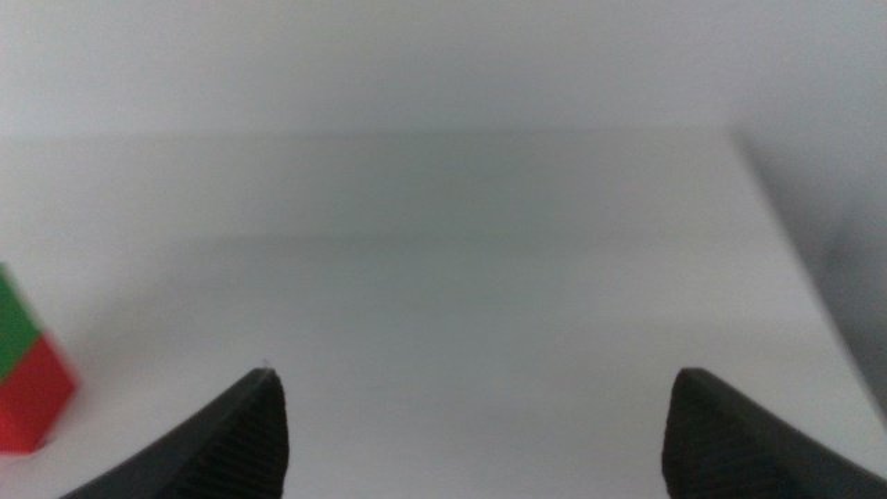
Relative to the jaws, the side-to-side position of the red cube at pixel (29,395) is 24.0 cm to the left.
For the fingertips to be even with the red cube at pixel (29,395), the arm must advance 20.1 cm.
